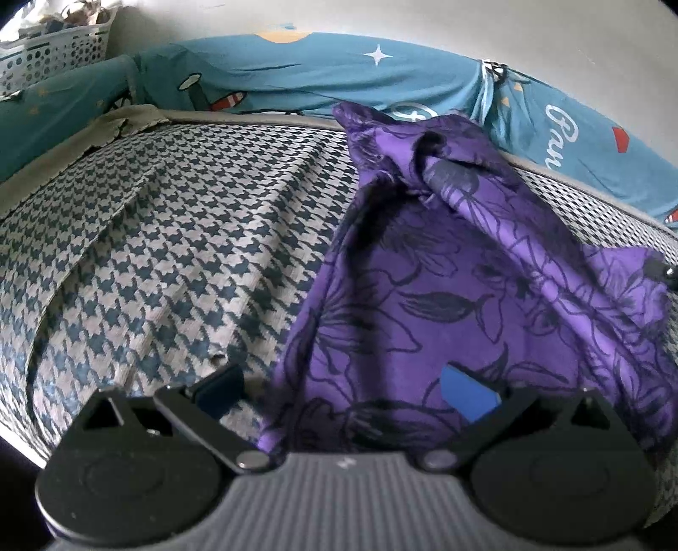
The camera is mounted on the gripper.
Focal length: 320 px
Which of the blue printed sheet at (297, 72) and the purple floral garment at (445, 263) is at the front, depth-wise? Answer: the purple floral garment
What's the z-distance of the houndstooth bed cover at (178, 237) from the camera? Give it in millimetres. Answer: 227 mm
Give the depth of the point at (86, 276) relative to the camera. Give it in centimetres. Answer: 17.9 cm
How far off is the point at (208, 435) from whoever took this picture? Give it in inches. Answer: 2.6 in
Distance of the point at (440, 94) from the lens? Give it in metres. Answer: 0.439 m
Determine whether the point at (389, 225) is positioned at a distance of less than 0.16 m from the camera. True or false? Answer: false
